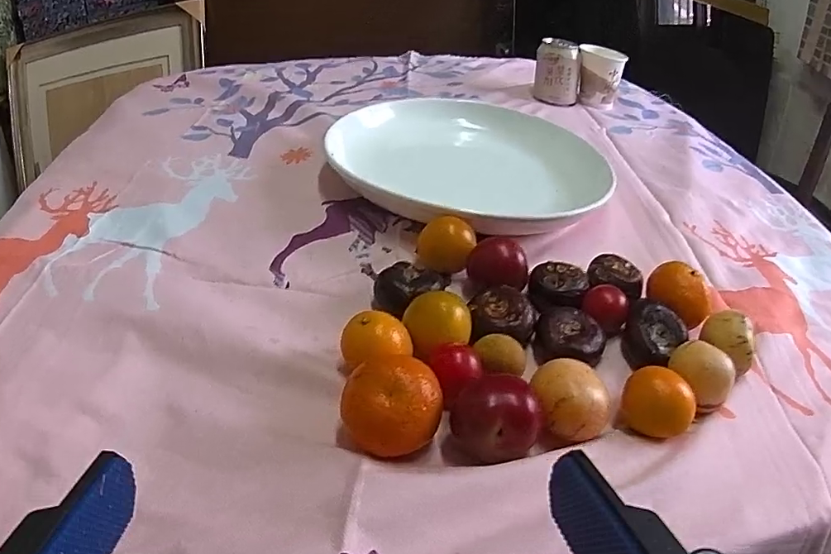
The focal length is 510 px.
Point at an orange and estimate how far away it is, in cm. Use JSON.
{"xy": [391, 403], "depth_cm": 20.8}
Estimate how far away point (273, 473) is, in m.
0.213
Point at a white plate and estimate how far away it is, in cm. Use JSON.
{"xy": [502, 168], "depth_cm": 44.1}
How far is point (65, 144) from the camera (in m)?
1.319
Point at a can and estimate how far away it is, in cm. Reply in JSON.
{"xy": [556, 56], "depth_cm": 58.5}
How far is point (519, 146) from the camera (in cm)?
47.3
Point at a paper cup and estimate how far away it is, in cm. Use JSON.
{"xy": [603, 67], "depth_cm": 57.7}
